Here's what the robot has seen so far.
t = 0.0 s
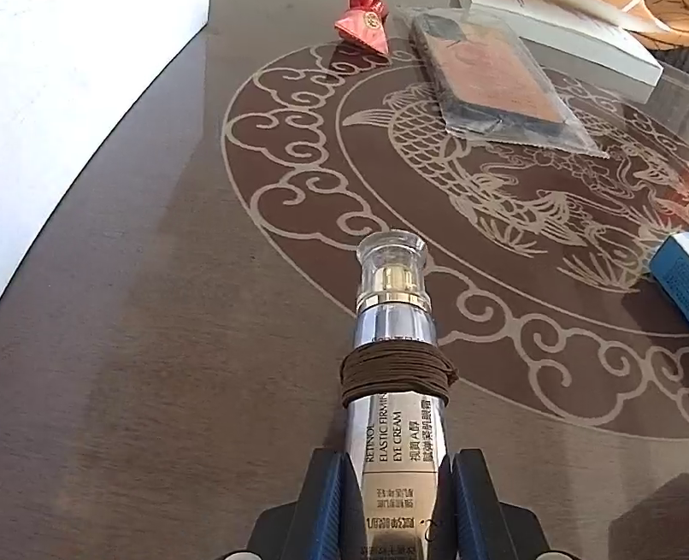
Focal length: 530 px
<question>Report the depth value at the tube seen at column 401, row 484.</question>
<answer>10.1 cm</answer>
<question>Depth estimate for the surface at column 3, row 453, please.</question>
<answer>12.4 cm</answer>
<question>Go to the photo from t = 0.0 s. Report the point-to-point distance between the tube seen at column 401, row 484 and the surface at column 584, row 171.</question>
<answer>23.7 cm</answer>
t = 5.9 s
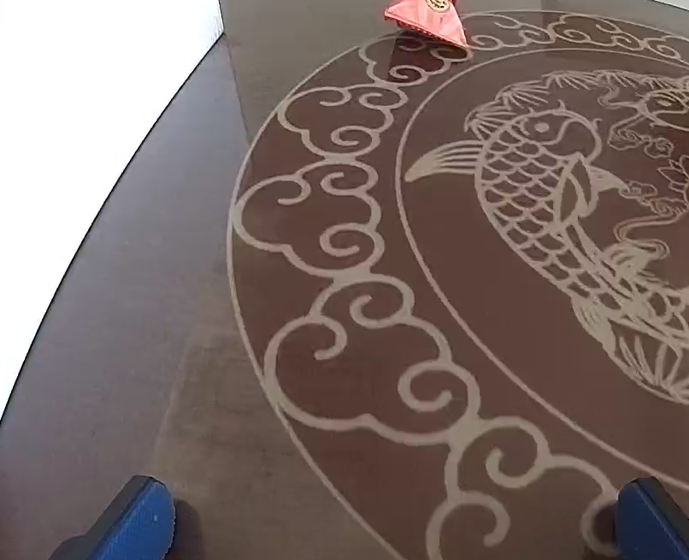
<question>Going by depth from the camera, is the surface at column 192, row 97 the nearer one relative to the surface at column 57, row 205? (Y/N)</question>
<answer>N</answer>
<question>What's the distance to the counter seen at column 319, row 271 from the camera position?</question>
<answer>15.4 cm</answer>
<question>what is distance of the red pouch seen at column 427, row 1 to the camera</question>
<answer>22.4 cm</answer>
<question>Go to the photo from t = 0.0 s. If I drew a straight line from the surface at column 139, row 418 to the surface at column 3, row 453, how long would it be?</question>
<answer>4.5 cm</answer>
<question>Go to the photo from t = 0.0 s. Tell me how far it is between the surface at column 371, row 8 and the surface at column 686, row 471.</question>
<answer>33.0 cm</answer>
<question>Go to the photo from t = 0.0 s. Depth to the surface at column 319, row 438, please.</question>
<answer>14.4 cm</answer>
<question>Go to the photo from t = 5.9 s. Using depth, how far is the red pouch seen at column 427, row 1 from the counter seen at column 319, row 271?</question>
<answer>15.4 cm</answer>
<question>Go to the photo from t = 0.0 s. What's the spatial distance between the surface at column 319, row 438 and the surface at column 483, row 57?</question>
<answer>28.9 cm</answer>
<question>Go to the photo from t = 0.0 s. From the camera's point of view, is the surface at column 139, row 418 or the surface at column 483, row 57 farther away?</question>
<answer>the surface at column 483, row 57</answer>
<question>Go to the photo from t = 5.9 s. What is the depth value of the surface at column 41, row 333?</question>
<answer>15.0 cm</answer>
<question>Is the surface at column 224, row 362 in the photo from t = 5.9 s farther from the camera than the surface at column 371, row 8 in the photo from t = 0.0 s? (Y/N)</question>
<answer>N</answer>
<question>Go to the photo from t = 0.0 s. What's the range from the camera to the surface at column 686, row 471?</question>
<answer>14.9 cm</answer>
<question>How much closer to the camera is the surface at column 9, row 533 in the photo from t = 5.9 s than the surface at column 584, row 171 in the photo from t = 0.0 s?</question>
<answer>16.3 cm</answer>
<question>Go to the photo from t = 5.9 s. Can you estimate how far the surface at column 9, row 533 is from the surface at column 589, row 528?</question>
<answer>15.0 cm</answer>
